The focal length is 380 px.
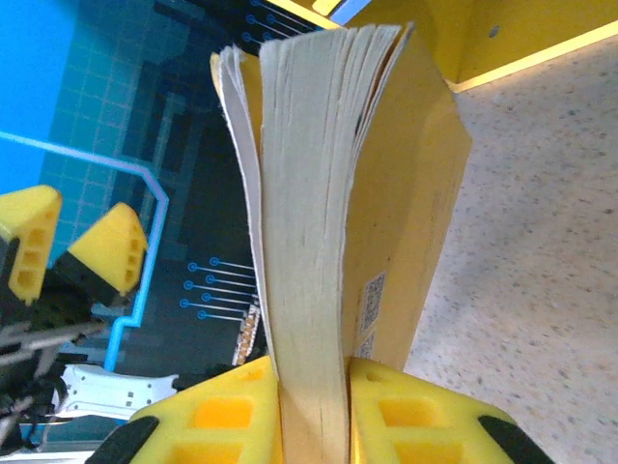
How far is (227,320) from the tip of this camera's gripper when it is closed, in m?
0.72

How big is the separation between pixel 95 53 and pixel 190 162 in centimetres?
23.5

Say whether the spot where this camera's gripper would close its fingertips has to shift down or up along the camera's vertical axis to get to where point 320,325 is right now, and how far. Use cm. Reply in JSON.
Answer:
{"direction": "up", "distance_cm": 1.7}

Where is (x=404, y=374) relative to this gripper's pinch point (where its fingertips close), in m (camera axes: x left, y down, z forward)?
(-0.018, -0.006, -0.015)

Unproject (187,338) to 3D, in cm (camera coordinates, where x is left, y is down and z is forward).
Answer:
(24.3, 20.3, 74.5)

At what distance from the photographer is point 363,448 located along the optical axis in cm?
5.5

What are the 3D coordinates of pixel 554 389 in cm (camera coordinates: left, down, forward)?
(-14.4, 9.0, 22.0)

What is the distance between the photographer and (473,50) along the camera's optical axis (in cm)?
32.4

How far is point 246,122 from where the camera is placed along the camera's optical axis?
68mm

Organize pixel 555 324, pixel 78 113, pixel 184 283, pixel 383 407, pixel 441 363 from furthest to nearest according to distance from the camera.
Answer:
pixel 184 283 → pixel 78 113 → pixel 441 363 → pixel 555 324 → pixel 383 407

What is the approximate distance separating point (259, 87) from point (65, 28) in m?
0.75

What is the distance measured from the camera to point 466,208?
310mm

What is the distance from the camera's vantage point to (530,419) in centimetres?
22.9

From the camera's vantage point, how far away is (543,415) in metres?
0.22

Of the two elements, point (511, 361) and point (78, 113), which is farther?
point (78, 113)

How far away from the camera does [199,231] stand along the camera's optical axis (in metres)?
0.74

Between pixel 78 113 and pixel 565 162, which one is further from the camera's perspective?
pixel 78 113

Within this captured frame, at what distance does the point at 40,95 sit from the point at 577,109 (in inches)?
28.85

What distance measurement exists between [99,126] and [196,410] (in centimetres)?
71.3

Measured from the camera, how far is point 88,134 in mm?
644

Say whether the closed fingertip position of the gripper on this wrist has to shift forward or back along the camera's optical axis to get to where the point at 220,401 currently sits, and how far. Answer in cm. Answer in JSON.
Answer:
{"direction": "back", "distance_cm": 2.3}

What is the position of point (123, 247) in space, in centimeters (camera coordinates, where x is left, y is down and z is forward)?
(13.8, 0.9, 27.7)

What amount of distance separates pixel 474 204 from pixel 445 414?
27.0cm

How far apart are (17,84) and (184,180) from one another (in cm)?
29.2

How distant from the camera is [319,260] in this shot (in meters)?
0.07

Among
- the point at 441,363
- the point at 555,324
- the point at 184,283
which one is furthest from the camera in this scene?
the point at 184,283
